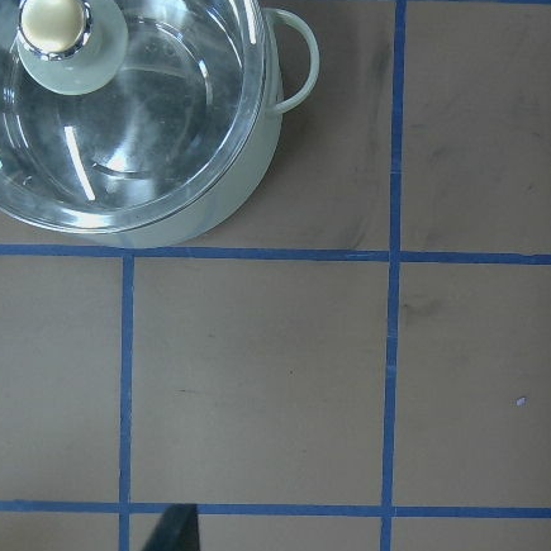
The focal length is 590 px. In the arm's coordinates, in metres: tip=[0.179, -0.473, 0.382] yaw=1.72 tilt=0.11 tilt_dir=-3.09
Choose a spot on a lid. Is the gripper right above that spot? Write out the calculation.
Lid: at (91, 119)
Where the gripper would land: (340, 365)
Offset right in the picture: about -0.197 m
Offset up in the picture: about 0.208 m
Picture right, in the arm's axes = (cos(yaw), sin(yaw)) = (cos(1.72), sin(1.72)) = (-0.149, 0.989)
Picture up, in the arm's axes = (-sin(yaw), cos(yaw)) = (-0.989, -0.149)
Move = offset right * picture right + offset up * picture up = -0.197 * (-0.149, 0.989) + 0.208 * (-0.989, -0.149) = (-0.176, -0.226) m
Target = tip + move = (0.179, -0.473) + (-0.176, -0.226) = (0.003, -0.699) m
Distance to move = sqrt((-0.176)^2 + (-0.226)^2) = 0.286 m
Lined up (within 0.02 m)? 0.286 >= 0.02, so no
